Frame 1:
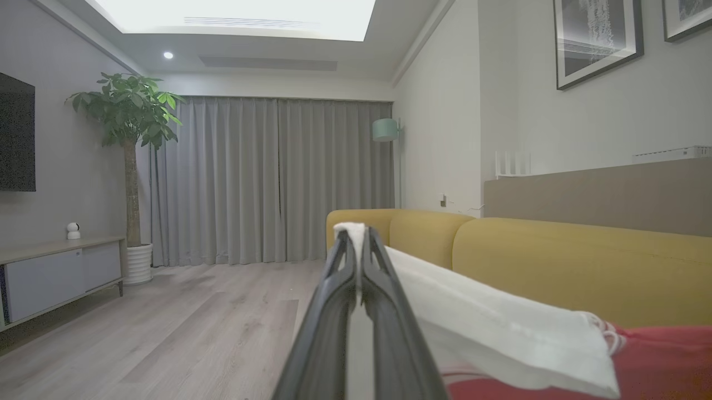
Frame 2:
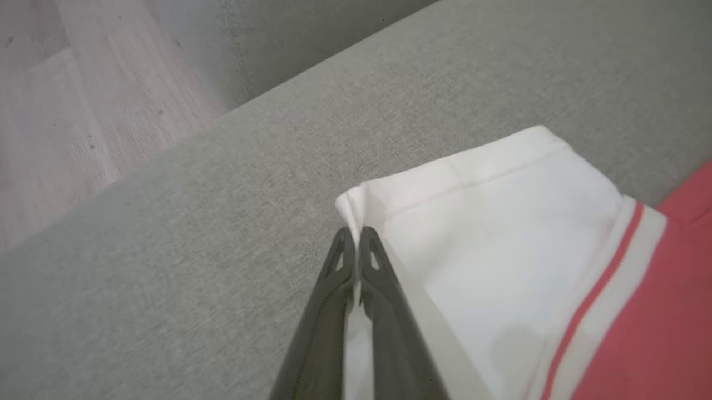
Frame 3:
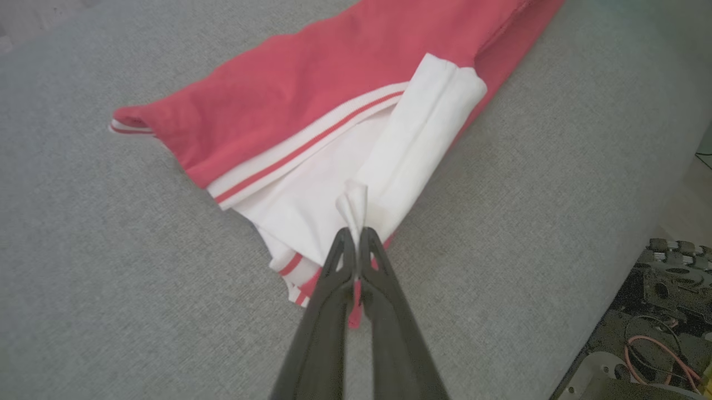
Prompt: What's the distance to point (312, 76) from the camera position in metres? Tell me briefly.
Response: About 0.17 m.

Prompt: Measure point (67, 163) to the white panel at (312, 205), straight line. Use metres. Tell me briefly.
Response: ~0.17 m

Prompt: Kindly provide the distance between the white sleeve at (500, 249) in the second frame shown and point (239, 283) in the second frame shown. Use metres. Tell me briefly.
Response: That's roughly 0.11 m.

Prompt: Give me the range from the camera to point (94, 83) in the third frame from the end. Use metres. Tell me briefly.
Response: Close to 2.37 m.

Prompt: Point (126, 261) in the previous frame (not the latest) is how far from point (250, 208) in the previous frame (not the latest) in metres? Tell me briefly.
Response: 0.07 m

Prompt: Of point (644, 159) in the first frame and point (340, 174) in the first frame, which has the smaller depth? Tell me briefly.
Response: It looks like point (644, 159) in the first frame is nearer.

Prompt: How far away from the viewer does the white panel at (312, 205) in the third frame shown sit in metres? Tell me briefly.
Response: The white panel at (312, 205) in the third frame shown sits about 0.14 m away.

